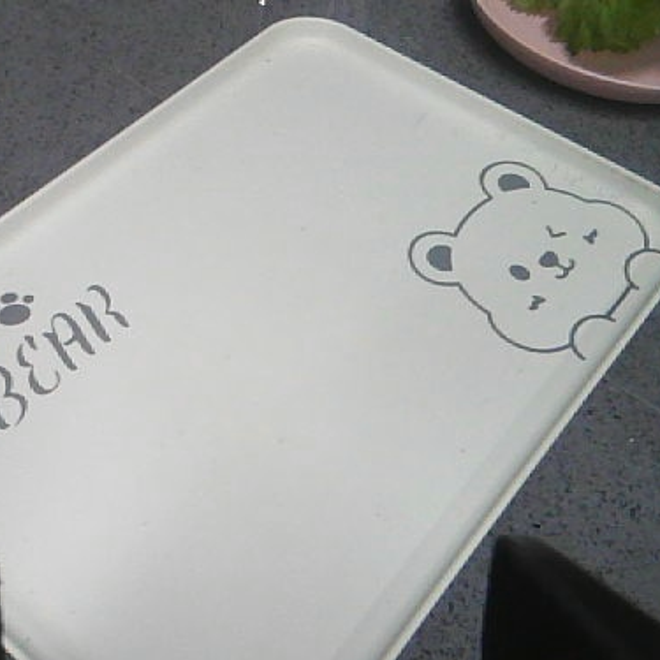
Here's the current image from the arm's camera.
distance gripper fingertips→the tray at (233, 388) in mm? Tell me briefly. Close to 267 mm.
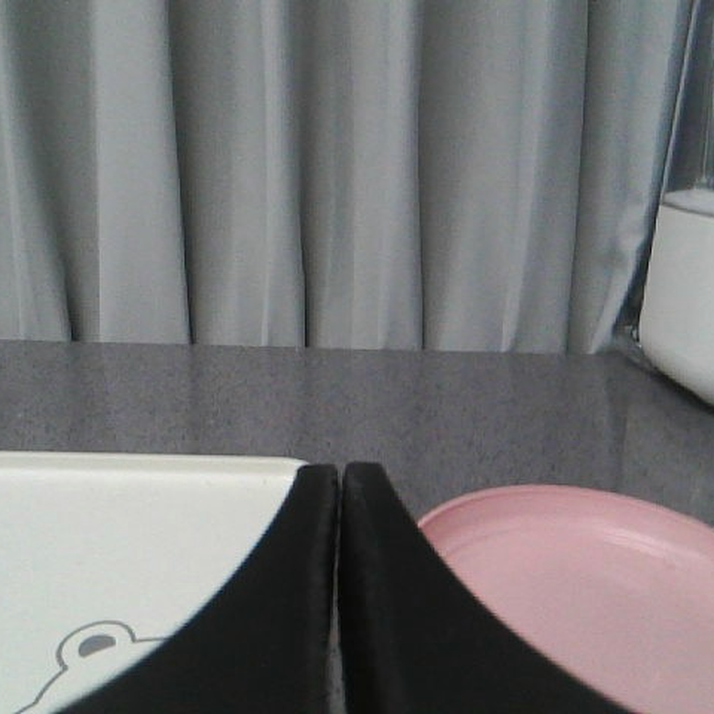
distance gripper fingertips→the pink plate at (647, 603) in mm? Tell me briefly. Close to 323 mm.
